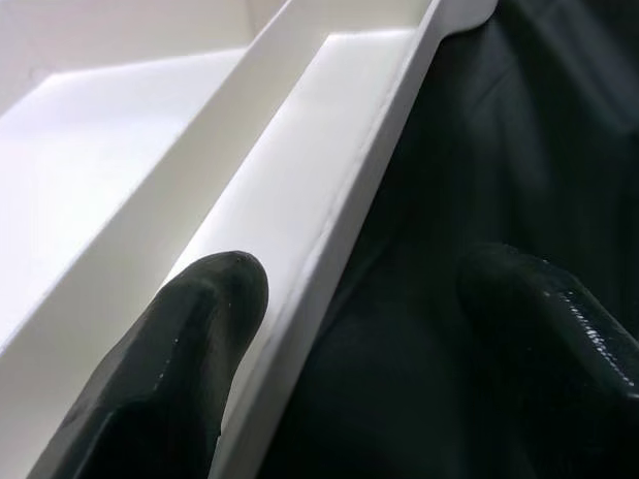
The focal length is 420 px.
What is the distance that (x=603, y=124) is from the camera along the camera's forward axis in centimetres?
17.7

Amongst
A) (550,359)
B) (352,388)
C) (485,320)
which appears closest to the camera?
(550,359)

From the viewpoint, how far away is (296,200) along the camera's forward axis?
0.508 feet

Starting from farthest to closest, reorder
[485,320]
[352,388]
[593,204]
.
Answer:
[593,204], [352,388], [485,320]

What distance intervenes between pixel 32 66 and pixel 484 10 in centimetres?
26.5

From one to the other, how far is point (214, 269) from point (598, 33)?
0.243 metres

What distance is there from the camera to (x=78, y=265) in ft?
0.351

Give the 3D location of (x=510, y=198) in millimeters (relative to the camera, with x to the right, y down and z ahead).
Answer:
(72, -15, 155)

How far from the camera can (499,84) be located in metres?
0.197

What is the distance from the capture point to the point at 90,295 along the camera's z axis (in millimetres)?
109

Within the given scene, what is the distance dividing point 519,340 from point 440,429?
0.144 ft

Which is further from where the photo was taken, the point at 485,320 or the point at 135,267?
the point at 135,267

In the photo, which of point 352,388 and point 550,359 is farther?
point 352,388

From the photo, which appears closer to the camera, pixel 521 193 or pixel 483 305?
pixel 483 305

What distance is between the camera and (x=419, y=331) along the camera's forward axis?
123 millimetres

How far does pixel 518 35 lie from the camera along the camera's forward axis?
0.219m

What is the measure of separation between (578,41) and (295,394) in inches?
8.85

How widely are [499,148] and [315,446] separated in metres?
0.135

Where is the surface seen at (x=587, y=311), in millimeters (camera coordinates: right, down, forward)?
(41, 11, 64)

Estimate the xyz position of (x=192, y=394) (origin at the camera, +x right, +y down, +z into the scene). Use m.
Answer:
(-0.019, 0.023, 0.062)

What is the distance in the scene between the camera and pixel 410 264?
0.139 meters

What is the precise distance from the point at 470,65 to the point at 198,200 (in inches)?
5.93

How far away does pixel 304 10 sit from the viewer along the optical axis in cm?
19.8
